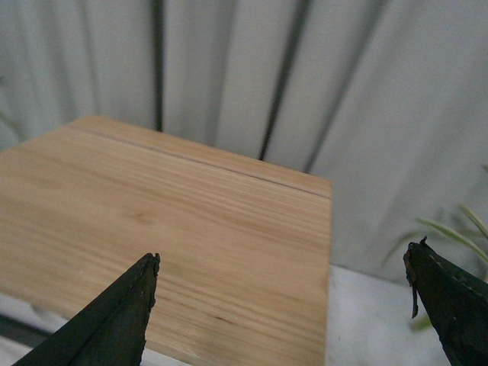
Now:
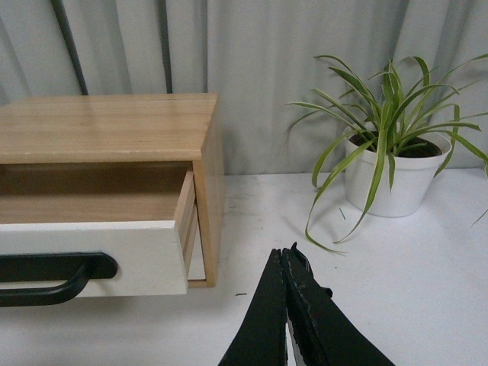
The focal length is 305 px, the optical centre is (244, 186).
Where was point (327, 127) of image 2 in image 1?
[456, 253]
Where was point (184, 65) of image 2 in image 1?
[294, 129]
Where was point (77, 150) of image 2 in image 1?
hidden
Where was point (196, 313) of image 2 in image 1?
out of view
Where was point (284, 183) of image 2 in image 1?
[369, 295]
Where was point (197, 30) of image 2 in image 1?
[331, 92]
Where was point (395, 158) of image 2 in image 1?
out of view
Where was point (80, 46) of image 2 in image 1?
[170, 72]
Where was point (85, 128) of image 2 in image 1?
[142, 235]
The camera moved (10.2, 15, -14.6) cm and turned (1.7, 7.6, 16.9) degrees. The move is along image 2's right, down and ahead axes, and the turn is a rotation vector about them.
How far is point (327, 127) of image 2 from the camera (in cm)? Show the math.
Same point in image 1: (456, 253)
Lens distortion: small
Without the rotation = (456, 253) rotated by (-1.7, -7.6, -16.9) degrees = (412, 203)
Disparity in x = 412 − 327 = 85 px
Pixels from centre = 412 − 244 = 168 px
Depth = (focal length × move right − pixels from centre × move ahead) / disparity = (305 × 10.2 − 168 × (-14.6)) / 85 = (3111 − (-2452.8)) / 85 = 5563.8 / 85 = 65.5 cm
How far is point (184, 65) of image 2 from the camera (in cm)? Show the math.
Same point in image 1: (294, 129)
Lens distortion: small
Without the rotation = (294, 129) rotated by (-1.7, -7.6, -16.9) degrees = (236, 133)
Disparity in y = 133 − 65 = 68 px
Pixels from centre = 133 − 186 = -53 px
Depth = (focal length × move down − pixels from centre × move ahead) / disparity = (305 × 15 − (-53) × (-14.6)) / 68 = (4575 − 773.8) / 68 = 3801.2 / 68 = 55.9 cm
